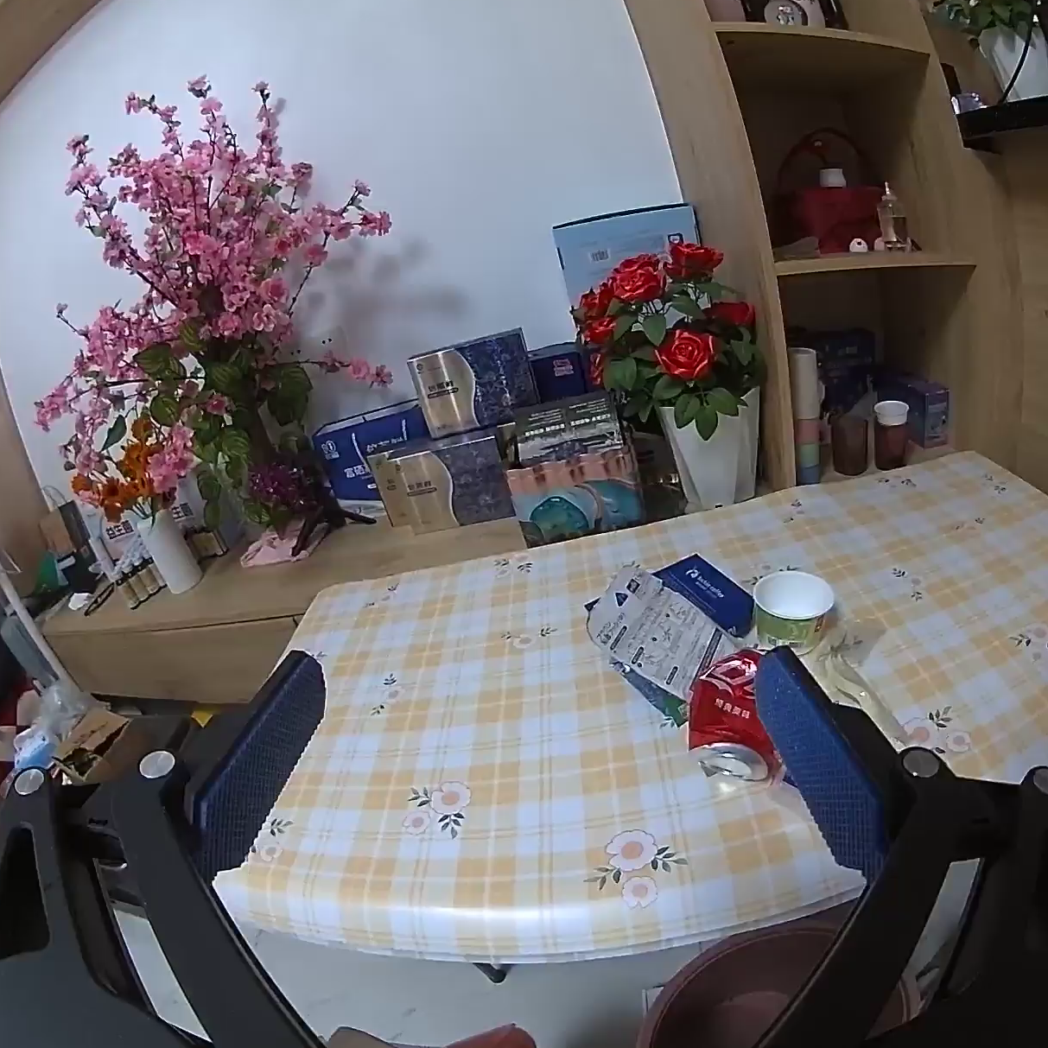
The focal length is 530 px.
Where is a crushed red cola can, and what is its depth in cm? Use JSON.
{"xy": [727, 738], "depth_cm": 35.5}
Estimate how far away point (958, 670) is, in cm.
37.4
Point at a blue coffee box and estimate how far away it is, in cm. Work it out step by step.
Pixel: (473, 383)
Opposite edges: (419, 401), (531, 370)
Apparent size = √((531 - 419)² + (401 - 370)²) = 116 px
Physical size ≈ 21.0 cm
Distance = focal length · physical size / apparent size = 530 · 21.0 / 116 = 95.9 cm
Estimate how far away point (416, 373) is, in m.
0.921
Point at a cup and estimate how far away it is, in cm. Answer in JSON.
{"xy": [795, 605], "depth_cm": 49.2}
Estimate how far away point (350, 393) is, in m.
1.128
